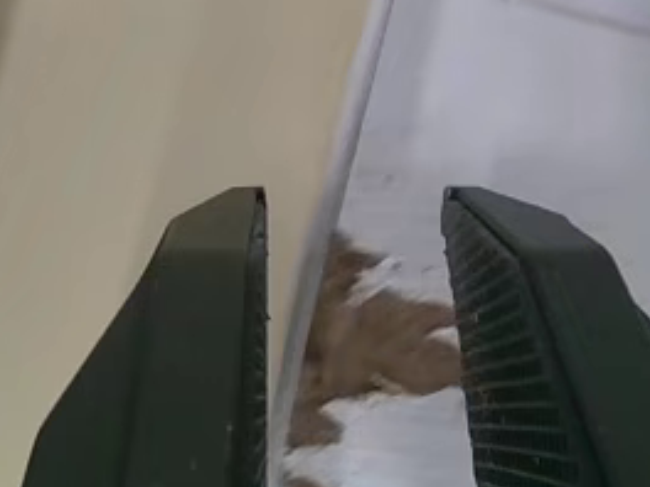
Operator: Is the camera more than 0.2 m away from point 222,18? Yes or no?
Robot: No.
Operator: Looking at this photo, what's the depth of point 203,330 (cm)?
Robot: 7.1 cm.
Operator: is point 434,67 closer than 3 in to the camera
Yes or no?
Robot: No.
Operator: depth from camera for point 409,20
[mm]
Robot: 138 mm.
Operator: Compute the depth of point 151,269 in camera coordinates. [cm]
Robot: 7.8 cm.
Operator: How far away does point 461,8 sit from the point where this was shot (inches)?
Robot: 5.4 in.
